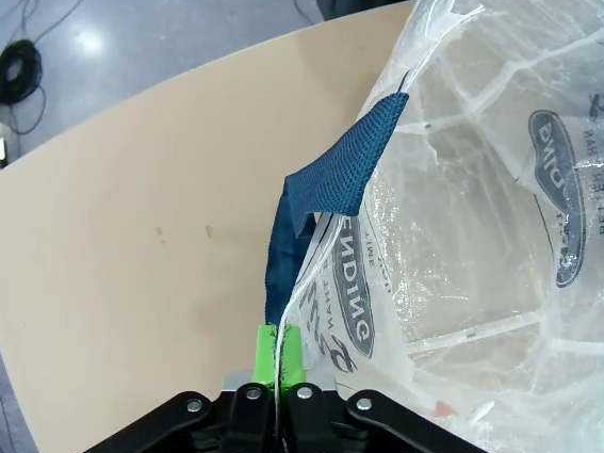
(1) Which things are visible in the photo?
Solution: A printed transparent plastic bag, a dark blue strip of fabric, a gripper with green fingertips, a beige tabletop and a black cable on a grey floor are visible.
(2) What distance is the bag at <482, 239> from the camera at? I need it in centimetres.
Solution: 35.8 centimeters
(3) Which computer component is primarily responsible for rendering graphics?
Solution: The graphics processing unit
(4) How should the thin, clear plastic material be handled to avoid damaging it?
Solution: It should be gripped gently and moved slowly so that it does not tear.
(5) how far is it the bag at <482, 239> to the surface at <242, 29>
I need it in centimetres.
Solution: 137.5 centimeters
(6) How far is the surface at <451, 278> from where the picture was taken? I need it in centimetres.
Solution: 36.1 centimeters
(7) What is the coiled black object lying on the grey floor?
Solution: A coil of cable
